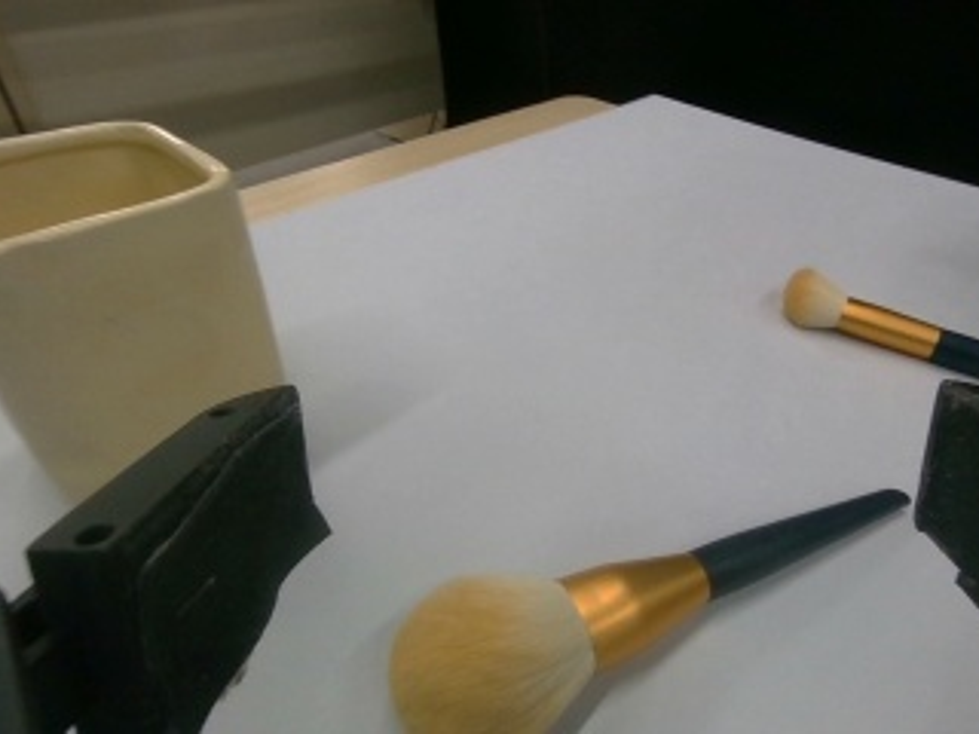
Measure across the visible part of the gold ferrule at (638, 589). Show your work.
True size: about 2.3 cm
Edge pixels: (627, 563), (659, 636)
Apparent size = sqrt((659 - 627)^2 + (636 - 563)^2) = 80 px
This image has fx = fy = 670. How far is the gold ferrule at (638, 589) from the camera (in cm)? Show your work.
Depth = focal length * true size / apparent size = 670 * 2.3 / 80 = 19.3 cm
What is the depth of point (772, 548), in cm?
22.1
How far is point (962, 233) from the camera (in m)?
0.445
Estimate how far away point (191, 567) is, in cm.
6.7
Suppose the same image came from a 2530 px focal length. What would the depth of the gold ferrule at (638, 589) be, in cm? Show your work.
Depth = focal length * true size / apparent size = 2530 * 2.3 / 80 = 72.7 cm
